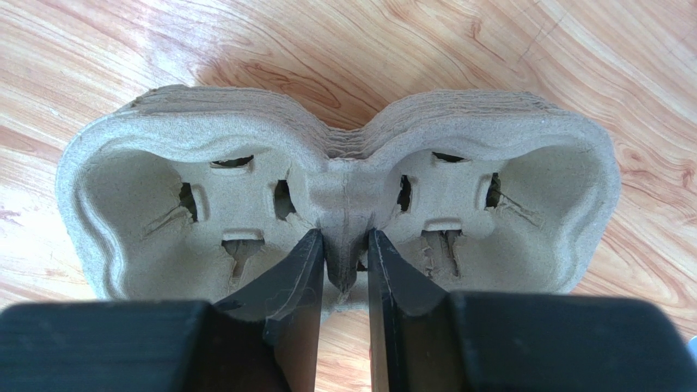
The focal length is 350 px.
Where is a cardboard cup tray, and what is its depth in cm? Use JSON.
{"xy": [205, 122], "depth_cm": 11.5}
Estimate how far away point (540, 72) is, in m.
0.181
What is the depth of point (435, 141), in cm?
12.5
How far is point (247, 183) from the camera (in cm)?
17.2
